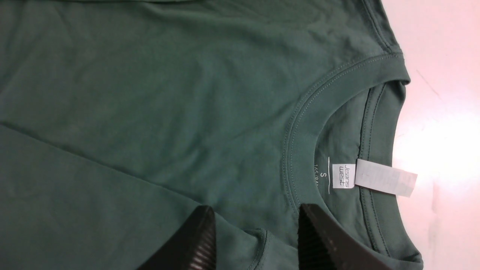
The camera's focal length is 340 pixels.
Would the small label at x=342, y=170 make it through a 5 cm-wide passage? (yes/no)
Yes.
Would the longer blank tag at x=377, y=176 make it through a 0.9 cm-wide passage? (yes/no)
No.
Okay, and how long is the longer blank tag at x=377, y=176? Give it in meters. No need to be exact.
It measures roughly 0.05 m.
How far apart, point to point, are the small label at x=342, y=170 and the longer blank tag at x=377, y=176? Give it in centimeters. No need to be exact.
I get 3 cm.
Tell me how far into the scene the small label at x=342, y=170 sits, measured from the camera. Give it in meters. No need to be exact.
Its depth is about 0.28 m.
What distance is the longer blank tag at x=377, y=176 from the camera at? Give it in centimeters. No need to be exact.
Approximately 28 cm.
